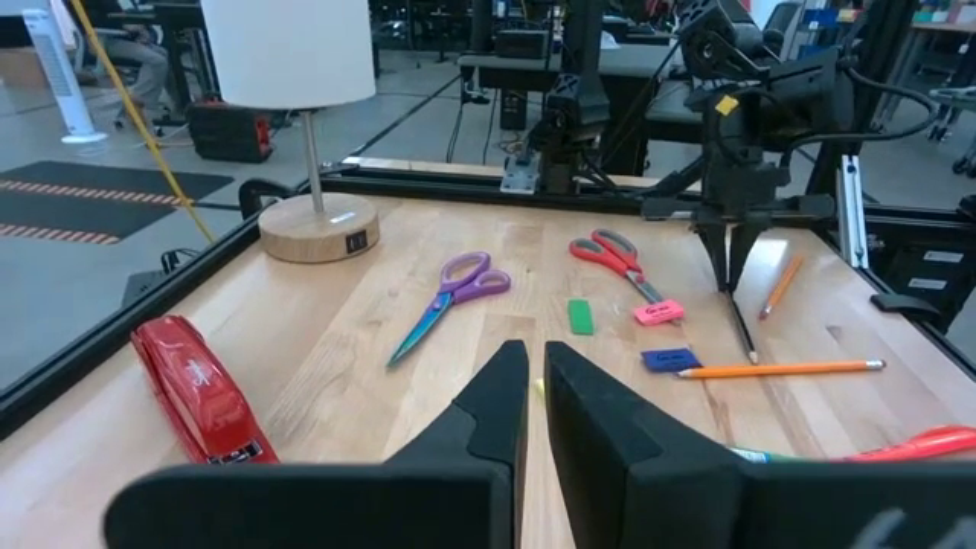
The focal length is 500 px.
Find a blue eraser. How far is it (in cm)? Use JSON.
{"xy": [668, 360], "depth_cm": 41.5}
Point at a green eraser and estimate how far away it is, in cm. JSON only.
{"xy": [581, 317], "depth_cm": 47.2}
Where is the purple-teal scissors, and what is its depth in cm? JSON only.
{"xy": [485, 281], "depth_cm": 52.8}
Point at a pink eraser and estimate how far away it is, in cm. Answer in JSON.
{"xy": [662, 311], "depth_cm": 47.4}
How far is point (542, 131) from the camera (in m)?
0.690
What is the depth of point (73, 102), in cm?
353.0
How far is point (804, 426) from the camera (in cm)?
36.3
